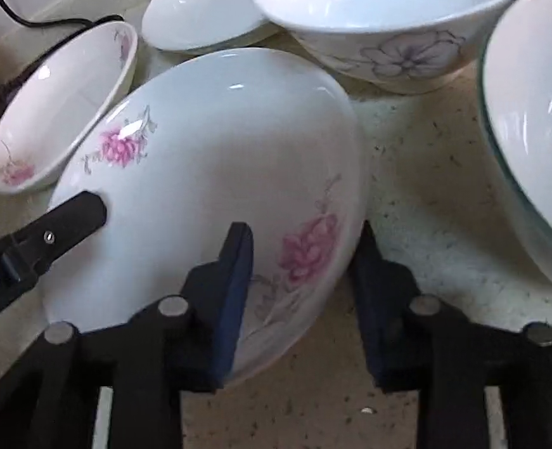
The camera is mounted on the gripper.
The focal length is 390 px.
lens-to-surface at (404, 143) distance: 13 centimetres.
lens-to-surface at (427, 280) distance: 10 centimetres.
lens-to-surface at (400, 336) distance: 7 centimetres.
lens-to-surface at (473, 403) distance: 5 centimetres.
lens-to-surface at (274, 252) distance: 12 centimetres.
